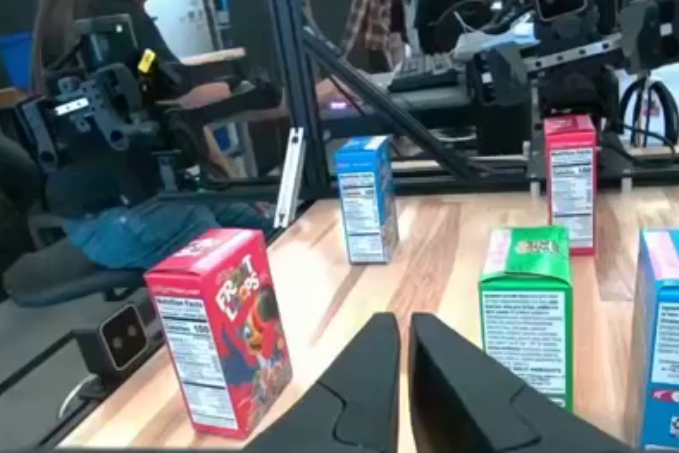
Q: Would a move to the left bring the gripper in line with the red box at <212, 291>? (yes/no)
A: yes
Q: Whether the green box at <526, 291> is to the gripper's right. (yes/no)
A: yes
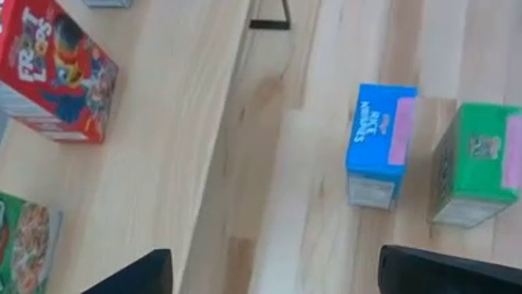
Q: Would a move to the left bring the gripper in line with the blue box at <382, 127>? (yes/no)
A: no
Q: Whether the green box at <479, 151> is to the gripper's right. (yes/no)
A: yes
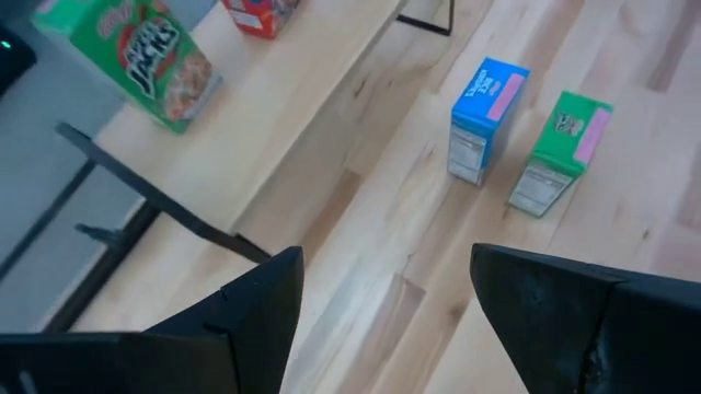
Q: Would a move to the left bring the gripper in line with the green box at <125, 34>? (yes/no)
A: yes
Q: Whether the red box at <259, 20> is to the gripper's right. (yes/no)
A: no
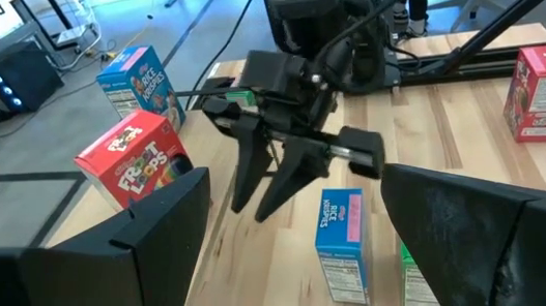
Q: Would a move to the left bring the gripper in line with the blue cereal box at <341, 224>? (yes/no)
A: no
